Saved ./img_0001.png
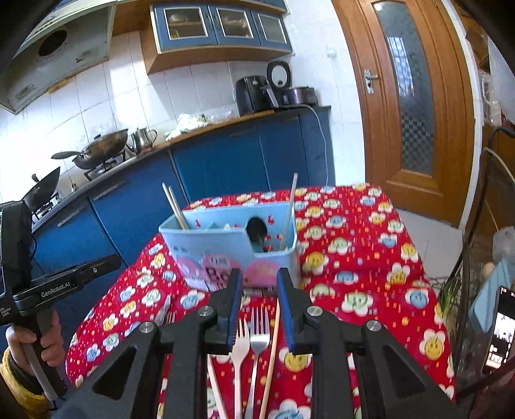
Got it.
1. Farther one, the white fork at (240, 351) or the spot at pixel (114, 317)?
spot at pixel (114, 317)
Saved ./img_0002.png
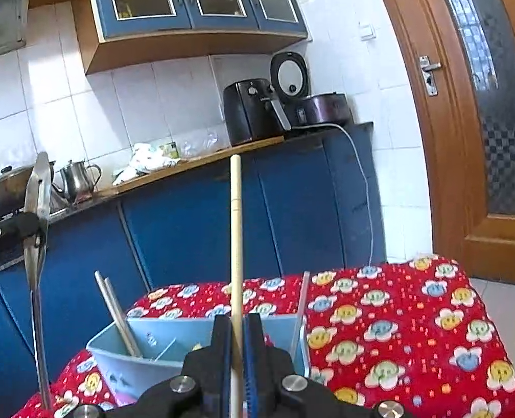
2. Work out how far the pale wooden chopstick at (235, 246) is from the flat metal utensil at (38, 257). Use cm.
16.5
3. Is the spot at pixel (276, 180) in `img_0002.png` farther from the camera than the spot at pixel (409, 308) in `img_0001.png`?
Yes.
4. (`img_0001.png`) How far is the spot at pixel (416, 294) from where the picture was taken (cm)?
18.5
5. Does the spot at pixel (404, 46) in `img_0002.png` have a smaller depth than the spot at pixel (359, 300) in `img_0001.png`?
No.
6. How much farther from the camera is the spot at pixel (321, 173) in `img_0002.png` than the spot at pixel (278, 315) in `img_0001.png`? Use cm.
102.9
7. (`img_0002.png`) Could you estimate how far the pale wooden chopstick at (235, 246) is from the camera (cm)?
13.2
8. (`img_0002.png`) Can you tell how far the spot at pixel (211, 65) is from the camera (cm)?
148.4
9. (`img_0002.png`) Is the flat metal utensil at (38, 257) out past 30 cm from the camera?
No.
